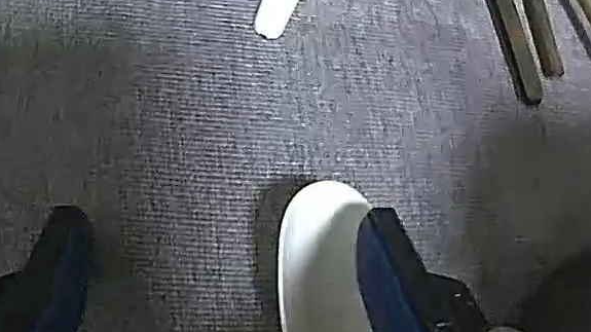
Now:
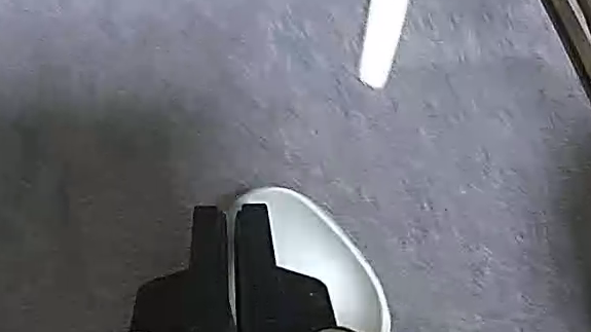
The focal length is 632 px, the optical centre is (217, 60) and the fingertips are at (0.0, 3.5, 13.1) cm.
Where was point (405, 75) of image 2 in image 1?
[307, 30]
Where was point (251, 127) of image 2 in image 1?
[128, 68]
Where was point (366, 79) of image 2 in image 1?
[261, 29]
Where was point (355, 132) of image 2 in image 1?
[240, 83]
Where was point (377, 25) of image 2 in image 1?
out of view
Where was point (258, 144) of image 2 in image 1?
[133, 86]
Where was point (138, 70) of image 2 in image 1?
out of view
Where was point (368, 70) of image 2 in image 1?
[265, 19]
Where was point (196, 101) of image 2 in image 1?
[77, 35]
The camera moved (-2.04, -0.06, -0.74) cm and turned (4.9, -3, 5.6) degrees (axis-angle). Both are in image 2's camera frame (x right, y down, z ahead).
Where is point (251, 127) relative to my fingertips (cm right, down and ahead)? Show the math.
Same point in image 1: (128, 68)
Lens distortion: small
With the camera's turn undone = (128, 68) rotated by (-4.9, 3, -5.6) degrees = (165, 129)
Disparity in x = 165 − 251 = -86 px
Pixels from centre = 165 − 217 = -52 px
Depth = (focal length × move right − pixels from centre × move ahead) ÷ disparity = (632 × (-2.04) − (-52) × (-0.74)) ÷ (-86) = (-1289.28 − 38.48) ÷ (-86) = -1327.76 ÷ (-86) = 15.4 cm
Right of the camera = (x − centre x) × depth ÷ focal length = (251 − 217) × 15.4 ÷ 632 = 0.8 cm
Down from the camera = (y − centre y) × depth ÷ focal length = (127 − 60) × 15.4 ÷ 632 = 1.6 cm
From the fingertips = (right, down, depth) − fingertips = (0.8, 1.6, 15.4) − (0.0, 3.5, 13.1) = (0.8, -1.9, 2.3) cm
Between the fingers? no
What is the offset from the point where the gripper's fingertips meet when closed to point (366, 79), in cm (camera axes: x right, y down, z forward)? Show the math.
Same point in image 1: (261, 29)
Lens distortion: small
With the camera's turn undone = (261, 29) rotated by (-4.9, 3, -5.6) degrees = (294, 77)
Disparity in x = 294 − 366 = -72 px
Pixels from centre = 294 − 217 = 77 px
Depth = (focal length × move right − pixels from centre × move ahead) ÷ disparity = (632 × (-2.04) − 77 × (-0.74)) ÷ (-72) = (-1289.28 − (-56.98)) ÷ (-72) = -1232.3 ÷ (-72) = 17.1 cm
Right of the camera = (x − centre x) × depth ÷ focal length = (366 − 217) × 17.1 ÷ 632 = 4.0 cm
Down from the camera = (y − centre y) × depth ÷ focal length = (79 − 60) × 17.1 ÷ 632 = 0.5 cm
From the fingertips = (right, down, depth) − fingertips = (4.0, 0.5, 17.1) − (0.0, 3.5, 13.1) = (4.0, -3.0, 4.0) cm
Between the fingers? no
